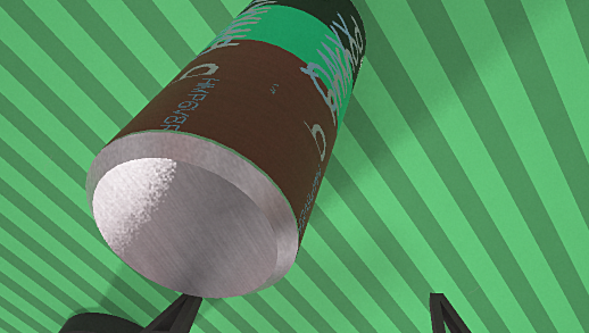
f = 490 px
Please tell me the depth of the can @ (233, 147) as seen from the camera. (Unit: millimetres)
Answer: 111 mm.
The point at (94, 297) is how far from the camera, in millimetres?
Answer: 391 mm.
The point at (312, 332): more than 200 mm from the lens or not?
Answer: Yes.
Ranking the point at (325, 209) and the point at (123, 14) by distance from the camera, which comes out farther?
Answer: The point at (325, 209).
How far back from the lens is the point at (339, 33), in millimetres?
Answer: 183 mm.
